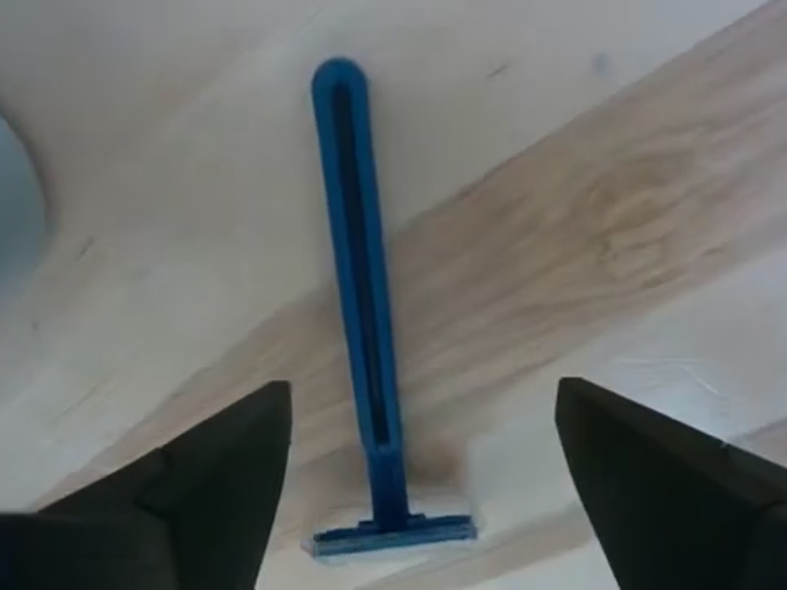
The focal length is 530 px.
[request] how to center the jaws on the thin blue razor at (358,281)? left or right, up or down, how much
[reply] left: 15 mm, up: 20 mm
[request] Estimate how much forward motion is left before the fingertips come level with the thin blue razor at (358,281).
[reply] 12 mm
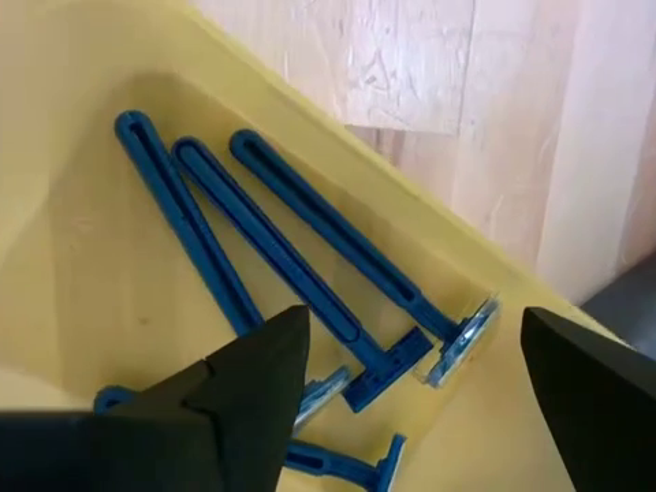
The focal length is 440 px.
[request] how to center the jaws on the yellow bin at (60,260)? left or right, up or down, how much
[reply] left: 111 mm, up: 3 mm
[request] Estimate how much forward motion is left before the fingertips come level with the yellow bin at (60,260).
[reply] 33 mm
